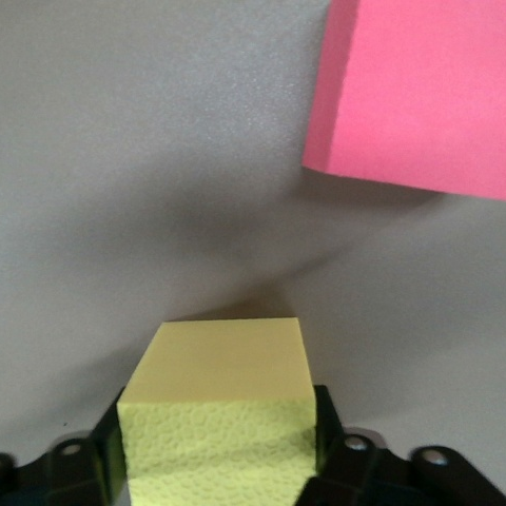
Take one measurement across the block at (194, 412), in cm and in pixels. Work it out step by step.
Actual span ≈ 6.1 cm
Edges: (118, 412), (315, 412)
Span in pixels = 315 − 118 = 197 px
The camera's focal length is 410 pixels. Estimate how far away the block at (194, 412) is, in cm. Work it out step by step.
Depth = focal length × actual span ÷ span in pixels = 410 × 6.1 ÷ 197 = 12.7 cm
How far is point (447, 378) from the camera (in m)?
0.189
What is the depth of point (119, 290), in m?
0.180
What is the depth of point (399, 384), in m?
0.190
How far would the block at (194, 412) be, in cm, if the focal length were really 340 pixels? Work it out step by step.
Depth = focal length × actual span ÷ span in pixels = 340 × 6.1 ÷ 197 = 10.5 cm
